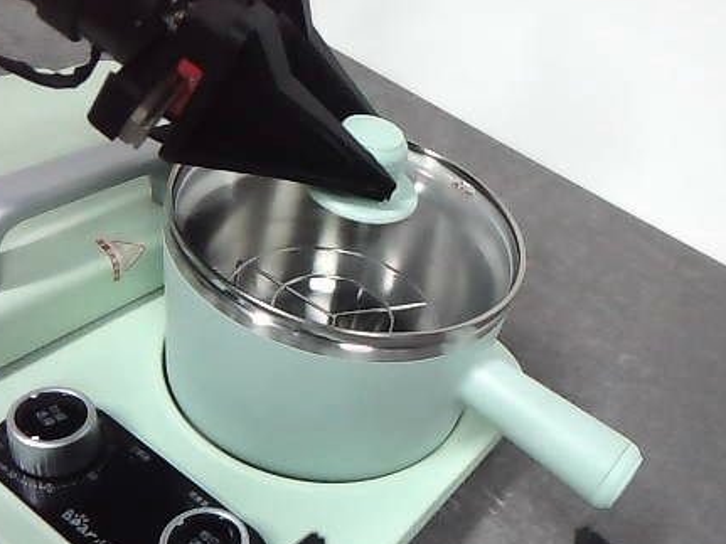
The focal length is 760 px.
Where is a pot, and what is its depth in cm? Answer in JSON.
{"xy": [391, 356], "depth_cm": 29.2}
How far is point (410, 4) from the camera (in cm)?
72.8
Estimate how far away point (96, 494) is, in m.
0.309
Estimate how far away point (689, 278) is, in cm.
65.8
